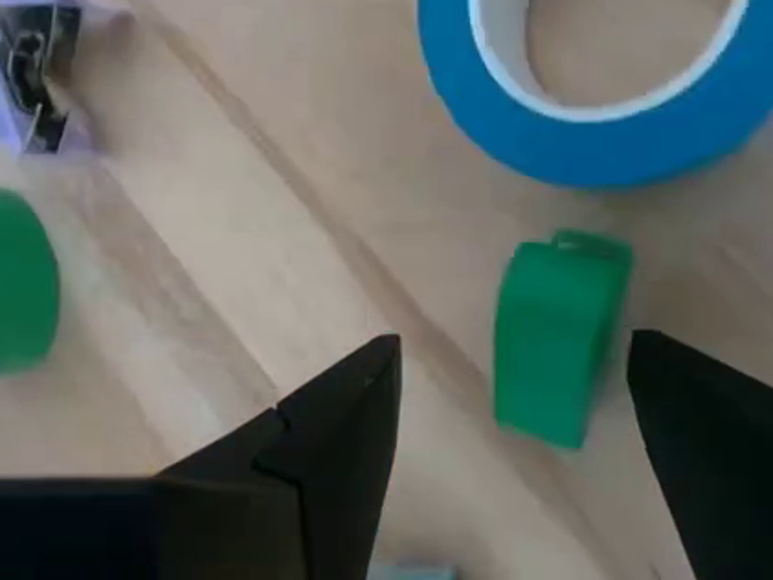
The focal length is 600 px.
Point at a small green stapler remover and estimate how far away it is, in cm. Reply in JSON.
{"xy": [560, 356], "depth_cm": 10.2}
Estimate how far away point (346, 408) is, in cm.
7.4
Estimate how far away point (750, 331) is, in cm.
10.8
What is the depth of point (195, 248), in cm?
16.2
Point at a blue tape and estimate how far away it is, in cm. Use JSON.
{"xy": [630, 30], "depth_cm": 10.9}
